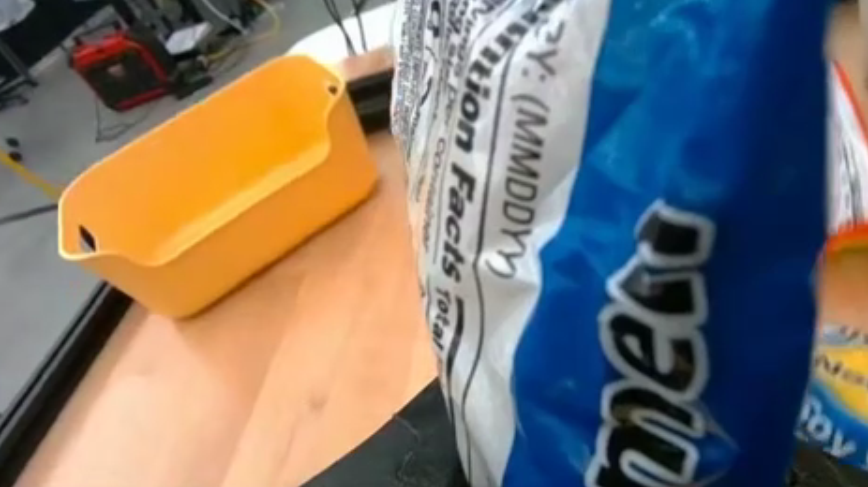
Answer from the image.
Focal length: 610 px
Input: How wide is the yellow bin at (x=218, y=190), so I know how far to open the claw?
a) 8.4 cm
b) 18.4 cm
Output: b
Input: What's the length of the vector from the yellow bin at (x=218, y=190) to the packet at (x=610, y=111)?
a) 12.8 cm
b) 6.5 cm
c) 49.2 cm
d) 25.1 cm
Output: c
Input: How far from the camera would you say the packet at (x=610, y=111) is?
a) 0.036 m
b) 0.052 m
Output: b
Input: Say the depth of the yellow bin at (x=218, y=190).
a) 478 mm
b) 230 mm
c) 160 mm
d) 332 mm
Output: a
